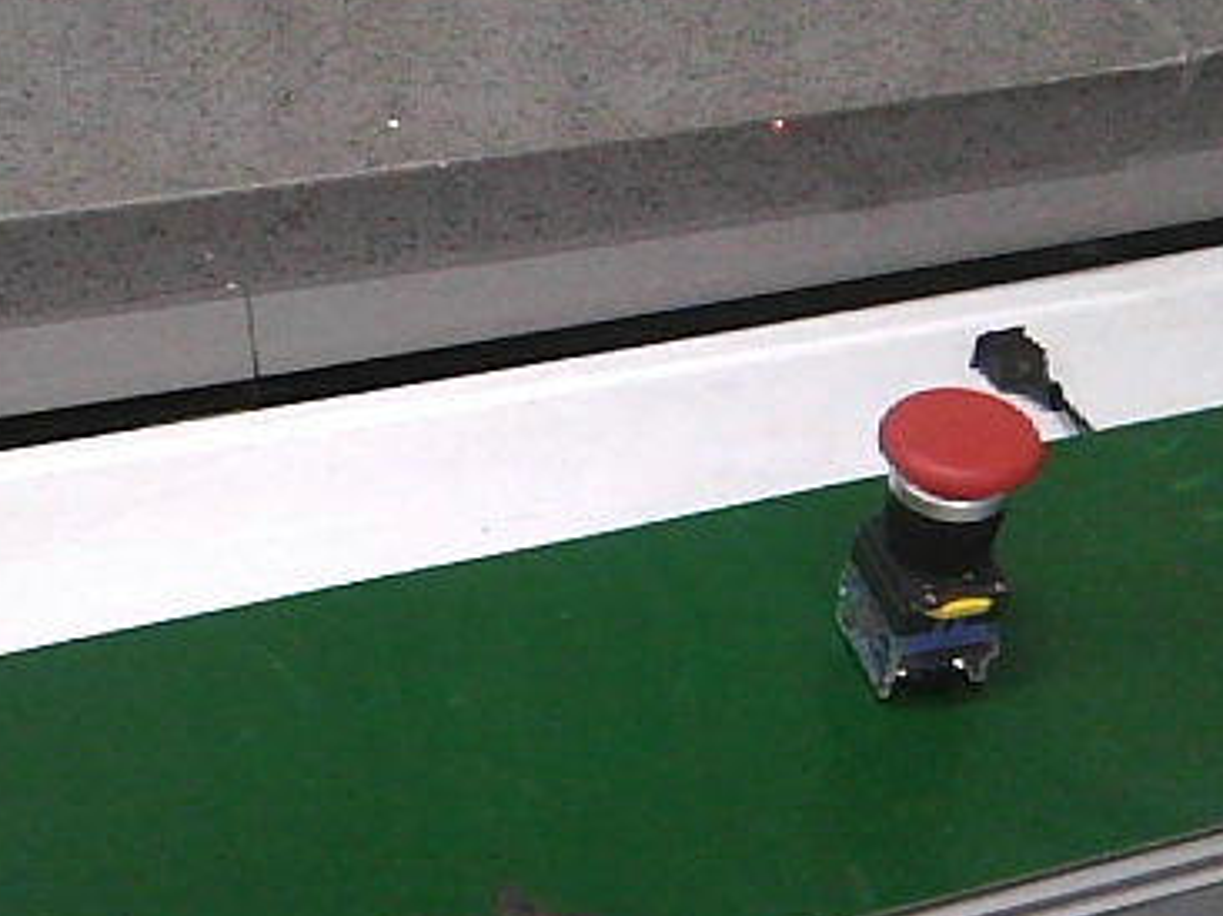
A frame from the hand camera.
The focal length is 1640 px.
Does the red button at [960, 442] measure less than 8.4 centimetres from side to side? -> yes
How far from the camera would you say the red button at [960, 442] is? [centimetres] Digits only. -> 39.2
